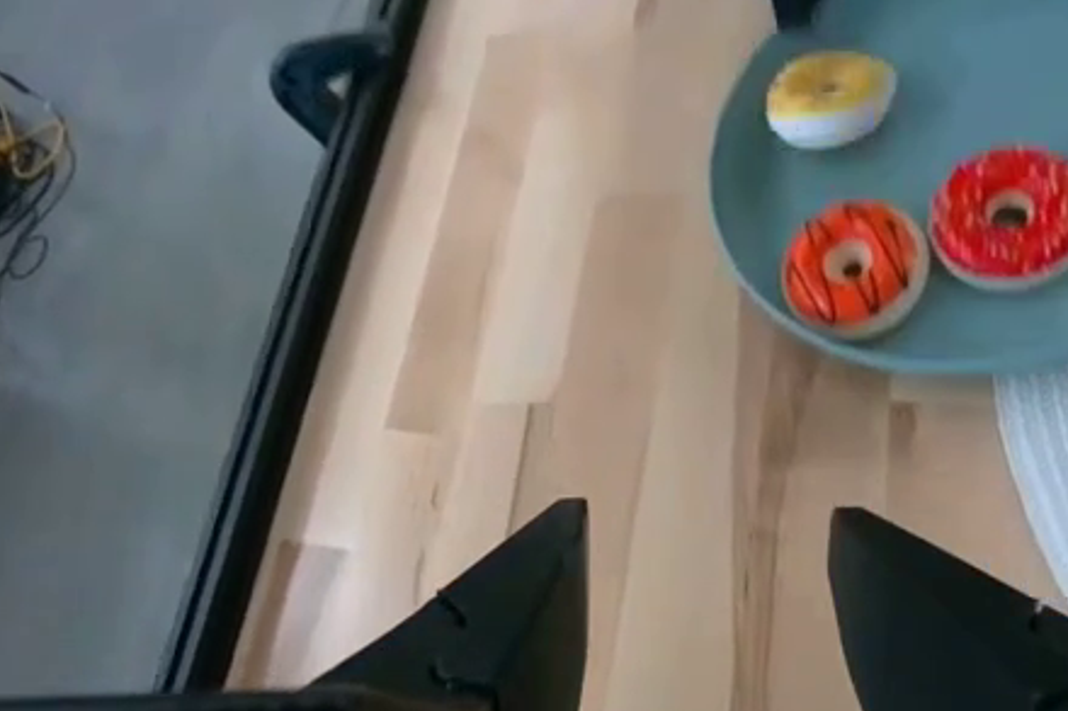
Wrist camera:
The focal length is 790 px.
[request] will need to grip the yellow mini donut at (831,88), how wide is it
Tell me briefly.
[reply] Approximately 4.5 cm.
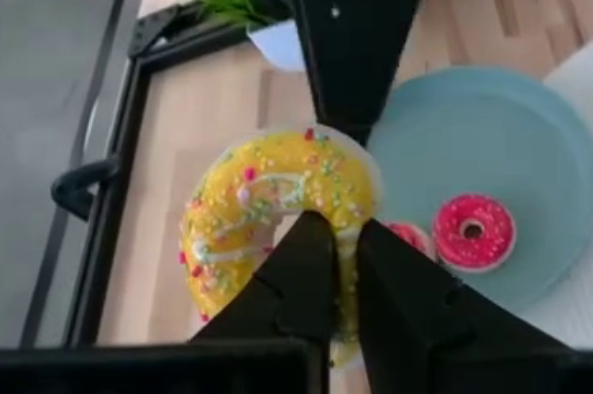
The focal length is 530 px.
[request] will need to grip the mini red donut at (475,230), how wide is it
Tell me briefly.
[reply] Approximately 4.7 cm.
